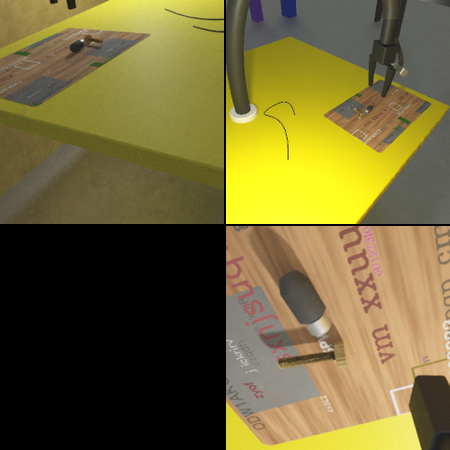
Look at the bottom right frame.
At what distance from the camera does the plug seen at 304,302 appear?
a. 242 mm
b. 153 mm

b.

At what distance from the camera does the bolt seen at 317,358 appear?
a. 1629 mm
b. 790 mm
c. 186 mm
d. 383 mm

c.

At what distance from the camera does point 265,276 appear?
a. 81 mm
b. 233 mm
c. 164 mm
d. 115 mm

c.

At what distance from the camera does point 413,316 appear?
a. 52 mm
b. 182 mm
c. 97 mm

b.

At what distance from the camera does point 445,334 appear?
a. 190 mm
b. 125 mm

a.

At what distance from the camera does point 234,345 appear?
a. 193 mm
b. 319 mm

a.

